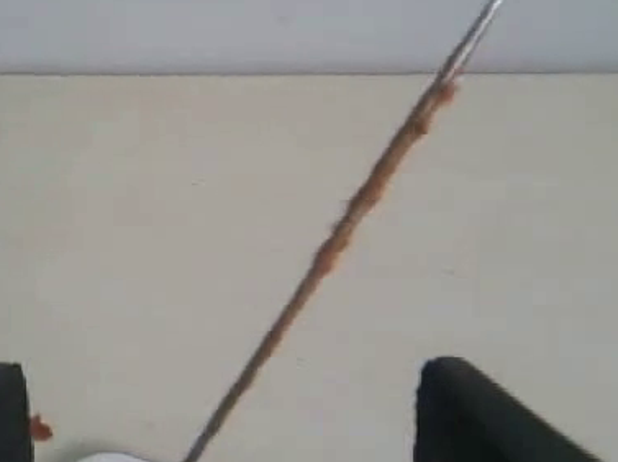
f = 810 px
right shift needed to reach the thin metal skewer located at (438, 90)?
Yes.
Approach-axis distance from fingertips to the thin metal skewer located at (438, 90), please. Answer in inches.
Around 10.3 inches to go.
